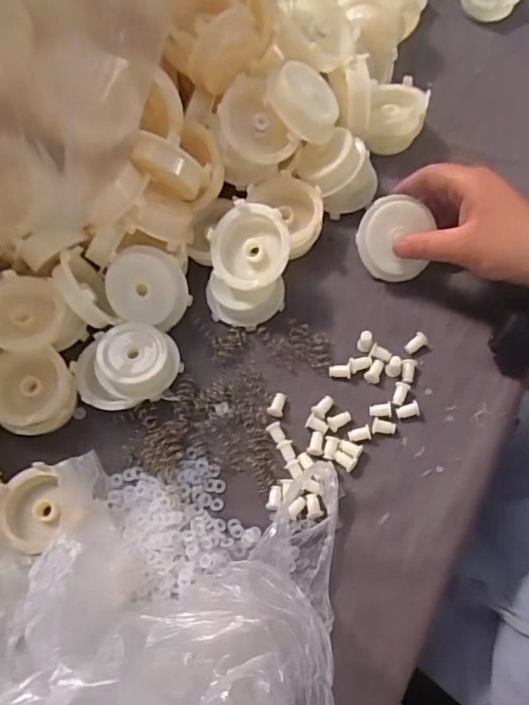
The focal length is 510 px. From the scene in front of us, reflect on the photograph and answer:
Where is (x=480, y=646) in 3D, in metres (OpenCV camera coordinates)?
(0.185, 0.253, 0.373)

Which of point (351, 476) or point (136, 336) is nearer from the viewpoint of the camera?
point (351, 476)

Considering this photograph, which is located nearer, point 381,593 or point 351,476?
point 381,593

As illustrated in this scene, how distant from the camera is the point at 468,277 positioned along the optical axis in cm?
40.0

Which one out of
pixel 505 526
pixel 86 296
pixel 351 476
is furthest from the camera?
pixel 505 526

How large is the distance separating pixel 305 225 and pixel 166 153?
0.104m

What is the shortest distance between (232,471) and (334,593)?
111mm

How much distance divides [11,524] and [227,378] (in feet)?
0.587

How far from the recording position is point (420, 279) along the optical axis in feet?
1.359

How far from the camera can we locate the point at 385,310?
40.8 centimetres

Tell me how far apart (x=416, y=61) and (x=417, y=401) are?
0.331 metres

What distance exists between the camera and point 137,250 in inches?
15.70

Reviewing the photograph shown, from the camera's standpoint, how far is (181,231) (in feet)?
1.351

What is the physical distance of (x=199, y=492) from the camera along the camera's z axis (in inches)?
13.81

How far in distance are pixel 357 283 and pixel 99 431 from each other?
22.5 centimetres

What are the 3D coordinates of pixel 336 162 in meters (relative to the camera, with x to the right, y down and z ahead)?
(0.060, -0.134, 0.433)

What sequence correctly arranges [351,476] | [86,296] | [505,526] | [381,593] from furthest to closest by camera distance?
[505,526] → [86,296] → [351,476] → [381,593]

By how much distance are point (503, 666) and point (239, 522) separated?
23.6cm

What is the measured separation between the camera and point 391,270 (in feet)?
1.330

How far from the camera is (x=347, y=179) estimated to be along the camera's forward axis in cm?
43.4

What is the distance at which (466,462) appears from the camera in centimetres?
34.1

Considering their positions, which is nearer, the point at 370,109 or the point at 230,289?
the point at 230,289

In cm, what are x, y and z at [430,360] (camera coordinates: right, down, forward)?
(12.8, 1.1, 38.4)
